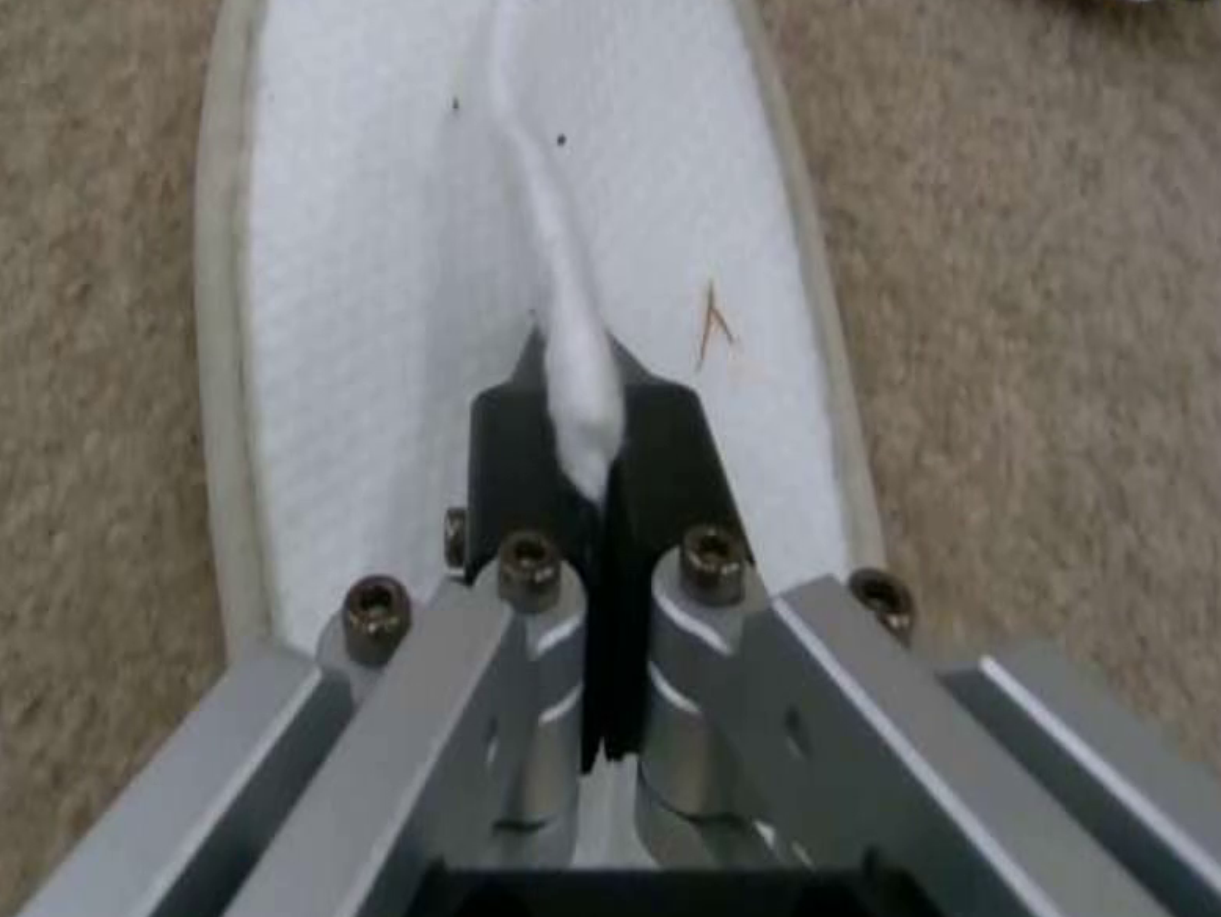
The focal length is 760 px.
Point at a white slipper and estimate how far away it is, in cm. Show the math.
Location: (368, 259)
Edge pixels: (197, 241), (804, 168)
Size in the image = sqrt((804 - 197)^2 + (241 - 168)^2) = 611 px
Physical size: about 11.9 cm
Depth = focal length * physical size / size in the image = 760 * 11.9 / 611 = 14.8 cm
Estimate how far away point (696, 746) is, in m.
0.089
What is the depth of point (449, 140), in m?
0.141
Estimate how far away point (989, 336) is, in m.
0.152
